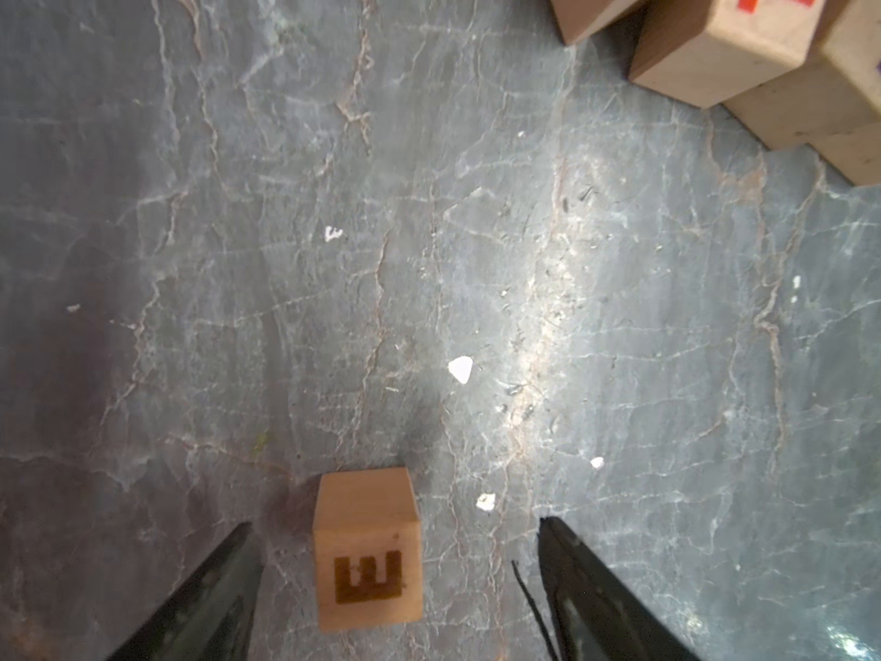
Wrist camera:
Question: the light-wood letter block at (365,526) broader than 1 cm
Answer: yes

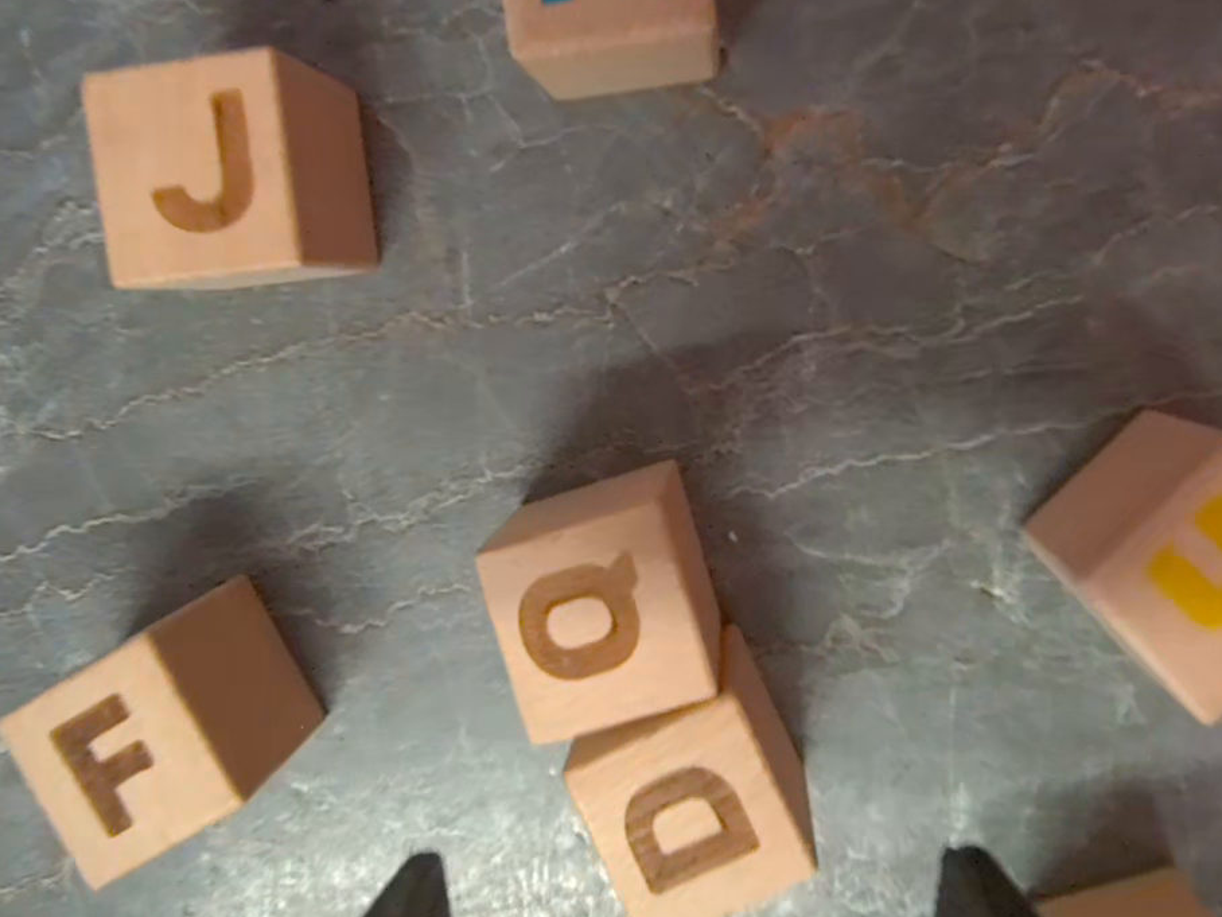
Question: the lettered cube at (156,738) broader than 1 cm
Answer: yes

